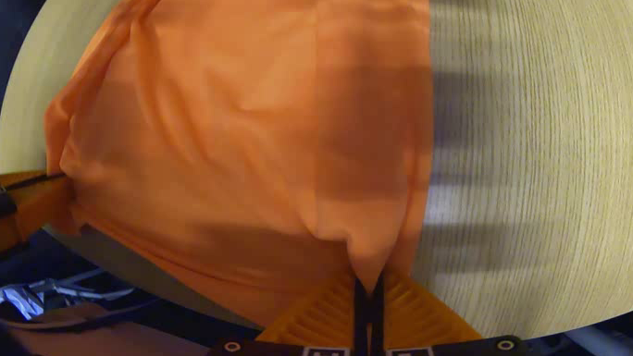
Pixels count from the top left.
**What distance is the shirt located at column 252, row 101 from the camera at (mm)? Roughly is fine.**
Approximately 150 millimetres.

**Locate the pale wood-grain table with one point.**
column 585, row 82

